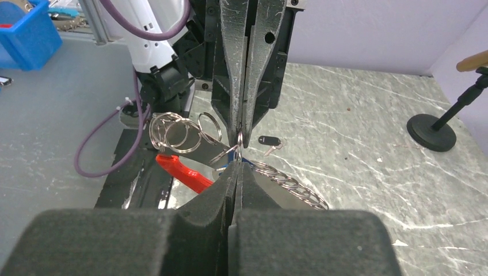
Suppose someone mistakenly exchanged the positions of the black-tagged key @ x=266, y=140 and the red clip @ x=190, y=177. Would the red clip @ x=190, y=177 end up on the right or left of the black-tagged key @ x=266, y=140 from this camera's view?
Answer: right
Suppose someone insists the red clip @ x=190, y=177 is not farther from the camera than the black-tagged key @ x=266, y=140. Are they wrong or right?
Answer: right
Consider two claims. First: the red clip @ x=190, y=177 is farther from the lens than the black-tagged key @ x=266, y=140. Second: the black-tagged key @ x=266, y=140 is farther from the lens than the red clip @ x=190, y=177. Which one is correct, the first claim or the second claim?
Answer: the second claim
